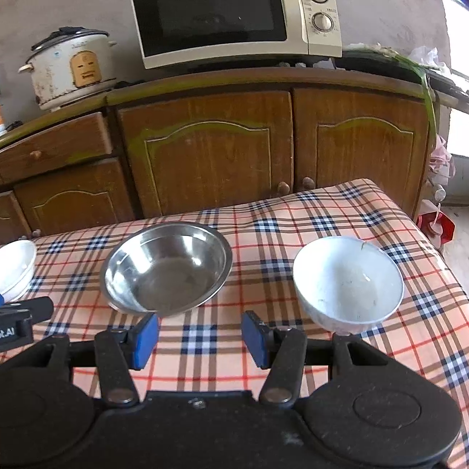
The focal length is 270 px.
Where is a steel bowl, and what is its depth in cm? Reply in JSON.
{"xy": [167, 267], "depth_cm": 37.6}
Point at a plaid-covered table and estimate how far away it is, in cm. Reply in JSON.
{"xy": [306, 223], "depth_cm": 42.1}
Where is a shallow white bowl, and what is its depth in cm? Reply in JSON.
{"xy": [4, 268], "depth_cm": 41.7}
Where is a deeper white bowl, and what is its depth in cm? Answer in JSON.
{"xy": [347, 283], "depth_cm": 29.3}
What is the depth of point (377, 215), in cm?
40.0
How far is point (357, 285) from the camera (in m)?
0.283
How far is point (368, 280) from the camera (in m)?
0.273
